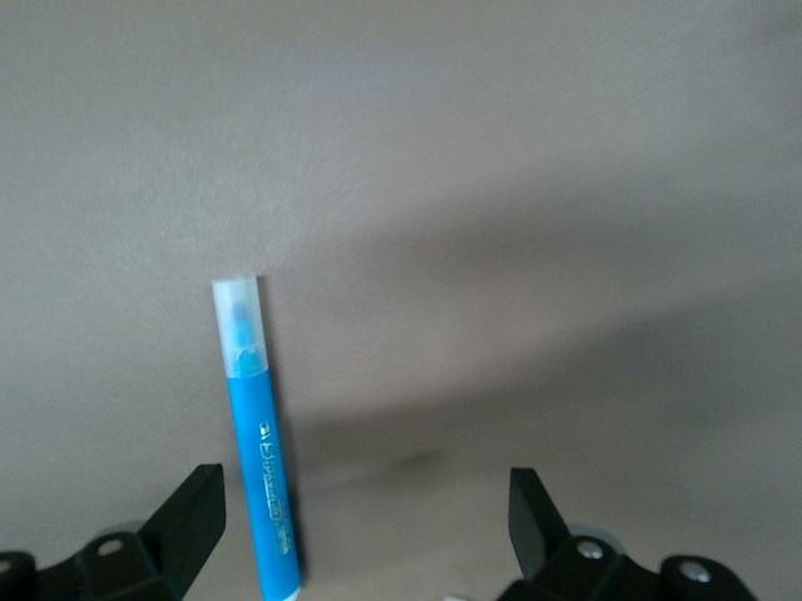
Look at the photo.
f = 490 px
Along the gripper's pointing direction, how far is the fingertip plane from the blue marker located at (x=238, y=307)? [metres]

0.023 m

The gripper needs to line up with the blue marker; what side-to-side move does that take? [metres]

left by 0.050 m

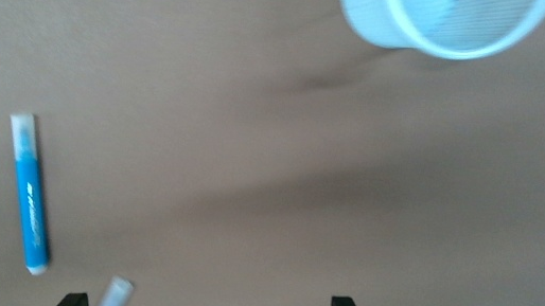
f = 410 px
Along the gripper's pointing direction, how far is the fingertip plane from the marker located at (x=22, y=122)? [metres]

0.161 m

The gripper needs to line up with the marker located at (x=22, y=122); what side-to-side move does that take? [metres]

left by 0.156 m

